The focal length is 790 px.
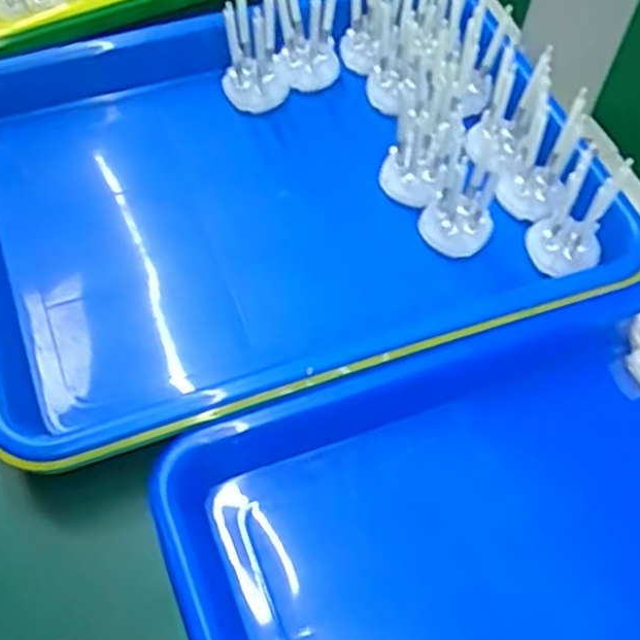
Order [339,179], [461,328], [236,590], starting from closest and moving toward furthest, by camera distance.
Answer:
[236,590] → [461,328] → [339,179]

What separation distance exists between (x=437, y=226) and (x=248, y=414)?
0.487ft

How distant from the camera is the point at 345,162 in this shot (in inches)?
19.33

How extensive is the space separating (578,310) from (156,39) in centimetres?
28.7

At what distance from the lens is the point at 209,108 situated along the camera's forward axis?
48.1cm

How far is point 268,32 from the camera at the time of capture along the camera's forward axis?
1.501ft

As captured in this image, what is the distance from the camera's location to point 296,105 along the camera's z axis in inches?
19.16

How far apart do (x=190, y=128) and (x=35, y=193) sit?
98mm

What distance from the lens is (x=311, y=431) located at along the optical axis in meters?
0.358

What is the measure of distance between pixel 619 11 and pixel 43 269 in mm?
341

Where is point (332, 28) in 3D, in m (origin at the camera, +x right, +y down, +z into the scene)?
(0.008, -0.171, 0.479)

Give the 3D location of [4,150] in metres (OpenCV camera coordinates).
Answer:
(-0.179, -0.095, 0.458)

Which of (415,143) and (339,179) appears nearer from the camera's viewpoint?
(415,143)

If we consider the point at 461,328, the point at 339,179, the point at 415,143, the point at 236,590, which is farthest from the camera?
the point at 339,179

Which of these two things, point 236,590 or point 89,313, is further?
point 89,313

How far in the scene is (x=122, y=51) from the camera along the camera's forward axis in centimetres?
47.0

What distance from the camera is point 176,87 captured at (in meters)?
0.487

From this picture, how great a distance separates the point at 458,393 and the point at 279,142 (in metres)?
0.198

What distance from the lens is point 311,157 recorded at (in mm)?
484

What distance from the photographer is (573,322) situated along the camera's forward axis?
0.387m

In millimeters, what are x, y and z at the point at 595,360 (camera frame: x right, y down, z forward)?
(138, 21, 391)

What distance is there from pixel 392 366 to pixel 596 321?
109mm

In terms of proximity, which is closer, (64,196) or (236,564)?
(236,564)
